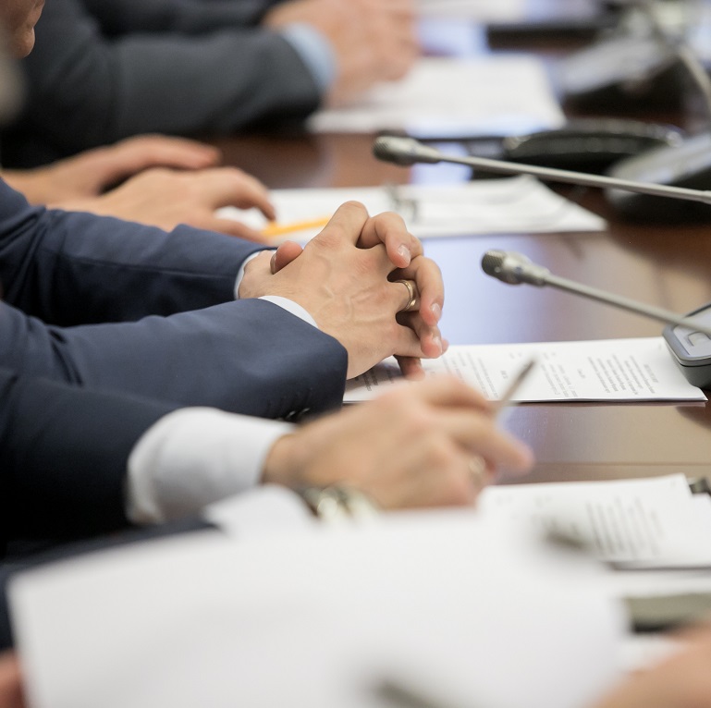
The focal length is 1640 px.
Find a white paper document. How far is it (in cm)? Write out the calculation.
Position in the image: (432, 209)
Opposite edges: (218, 212), (604, 220)
Span in the image = √((604 - 218)² + (220 - 212)²) = 386 px
Actual span ≈ 30.4 cm
Depth = focal length · actual span / span in the image = 1640 · 30.4 / 386 = 129.2 cm
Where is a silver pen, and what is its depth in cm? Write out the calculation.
Position in the image: (512, 387)
Opposite edges: (494, 416), (534, 357)
Span in the image = √((534 - 494)² + (416 - 357)²) = 71 px
Actual span ≈ 3.8 cm
Depth = focal length · actual span / span in the image = 1640 · 3.8 / 71 = 87.8 cm
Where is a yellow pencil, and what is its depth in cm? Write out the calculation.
Position in the image: (293, 226)
Opposite edges: (262, 231), (329, 220)
Span in the image = √((329 - 262)² + (231 - 220)²) = 68 px
Actual span ≈ 5.1 cm
Depth = focal length · actual span / span in the image = 1640 · 5.1 / 68 = 123.0 cm
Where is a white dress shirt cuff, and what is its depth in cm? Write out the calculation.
Position in the image: (195, 461)
Opposite edges: (127, 494), (288, 424)
Span in the image = √((288 - 127)² + (494 - 424)²) = 176 px
Actual span ≈ 8.8 cm
Depth = focal length · actual span / span in the image = 1640 · 8.8 / 176 = 82.0 cm
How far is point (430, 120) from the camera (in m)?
1.546
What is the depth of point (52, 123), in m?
1.503
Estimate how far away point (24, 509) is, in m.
0.848
